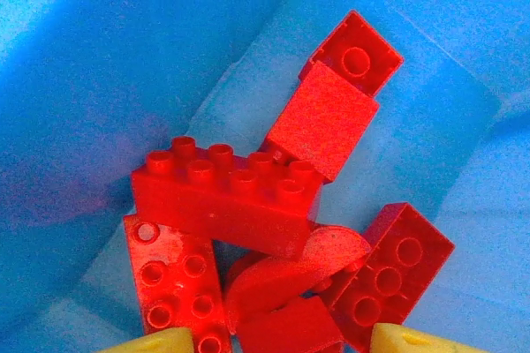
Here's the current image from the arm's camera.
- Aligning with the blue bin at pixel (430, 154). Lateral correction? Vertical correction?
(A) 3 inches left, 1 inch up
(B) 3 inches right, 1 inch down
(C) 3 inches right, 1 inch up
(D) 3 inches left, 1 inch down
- C
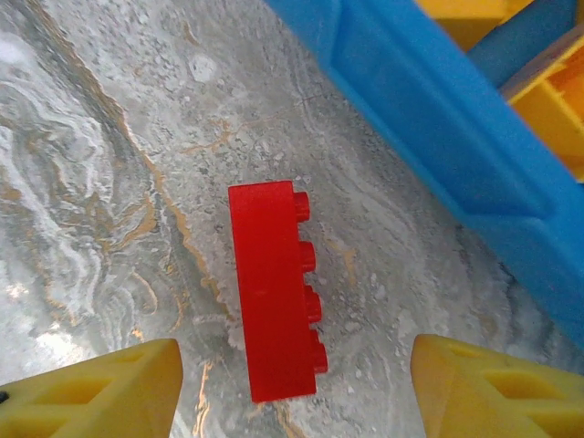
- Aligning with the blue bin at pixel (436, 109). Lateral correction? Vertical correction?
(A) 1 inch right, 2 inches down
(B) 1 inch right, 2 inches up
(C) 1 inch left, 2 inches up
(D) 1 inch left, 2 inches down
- B
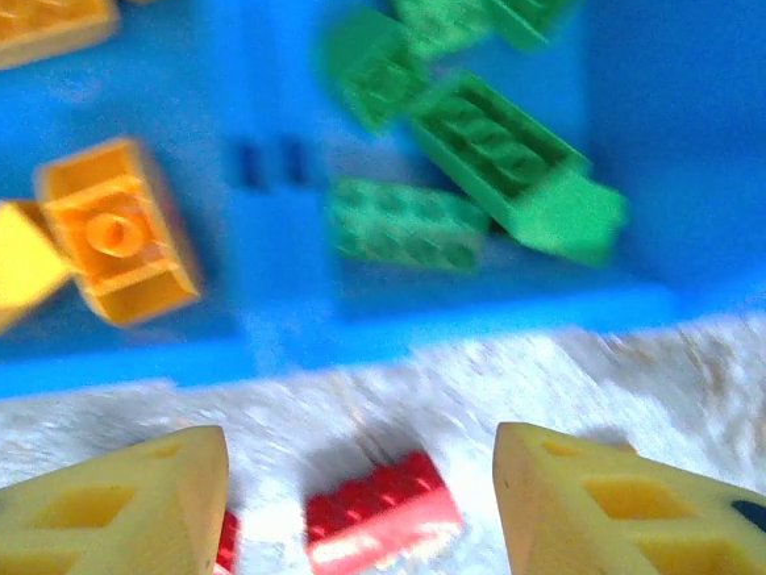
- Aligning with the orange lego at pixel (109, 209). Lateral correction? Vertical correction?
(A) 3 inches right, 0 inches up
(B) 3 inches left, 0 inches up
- B
